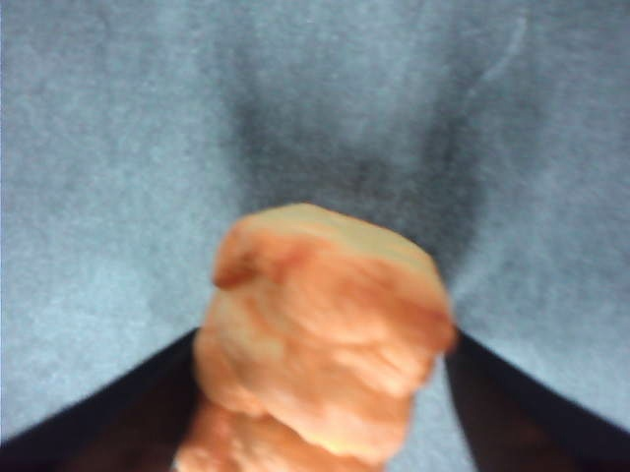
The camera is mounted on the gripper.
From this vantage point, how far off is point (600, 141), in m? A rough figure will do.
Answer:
0.11 m.
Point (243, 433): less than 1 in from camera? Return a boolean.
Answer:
False
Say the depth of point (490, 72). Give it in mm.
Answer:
109 mm or so.
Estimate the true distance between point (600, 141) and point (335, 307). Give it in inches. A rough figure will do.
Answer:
3 in or so.
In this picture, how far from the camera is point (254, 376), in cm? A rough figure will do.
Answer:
Approximately 9 cm.
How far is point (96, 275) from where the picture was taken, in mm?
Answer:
148 mm, roughly.
